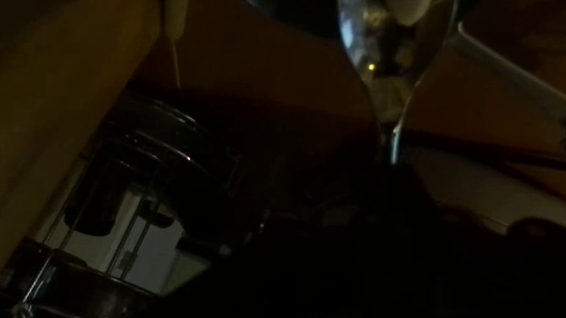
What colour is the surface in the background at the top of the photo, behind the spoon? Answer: The surface is a dark orange-brown.
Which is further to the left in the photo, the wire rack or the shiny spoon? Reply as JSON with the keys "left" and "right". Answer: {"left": "wire rack", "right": "shiny spoon"}
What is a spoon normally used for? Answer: Scooping, stirring or eating food
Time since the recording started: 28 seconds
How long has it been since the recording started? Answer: It has been 28 seconds since the recording started.
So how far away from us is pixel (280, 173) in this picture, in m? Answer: Roughly 0.478 metres.
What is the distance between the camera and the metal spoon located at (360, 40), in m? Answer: That's 0.147 metres.
